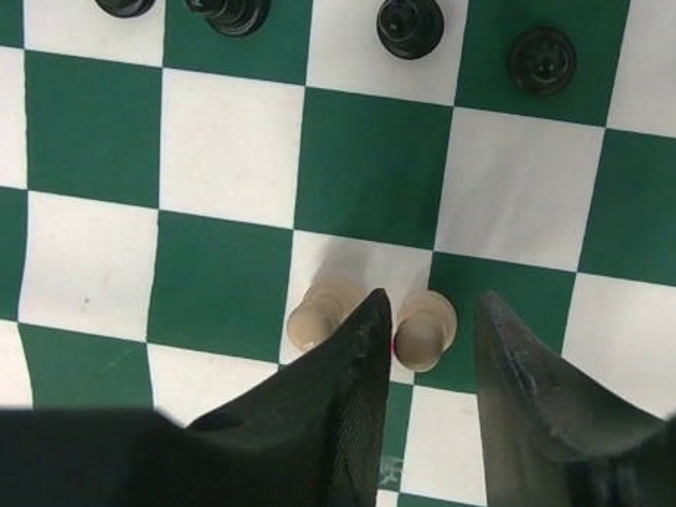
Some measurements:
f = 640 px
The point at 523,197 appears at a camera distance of 15.3 cm.
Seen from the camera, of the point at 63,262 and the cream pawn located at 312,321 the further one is the point at 63,262.
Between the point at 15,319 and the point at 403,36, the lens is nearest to the point at 403,36.
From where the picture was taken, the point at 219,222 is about 17.4 cm away.
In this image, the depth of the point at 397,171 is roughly 15.9 cm.
